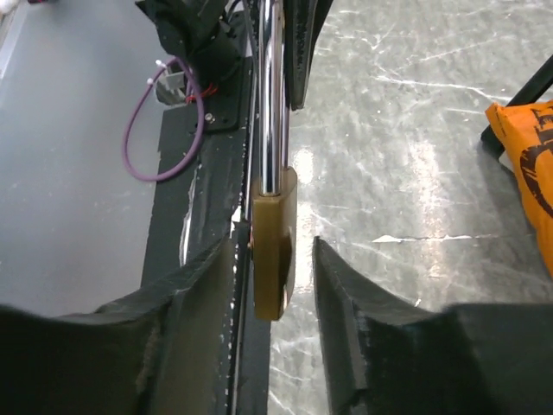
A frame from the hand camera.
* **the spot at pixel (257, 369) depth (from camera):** 0.327 meters
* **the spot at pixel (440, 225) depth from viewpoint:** 0.322 meters
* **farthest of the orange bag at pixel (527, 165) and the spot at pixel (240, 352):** the spot at pixel (240, 352)
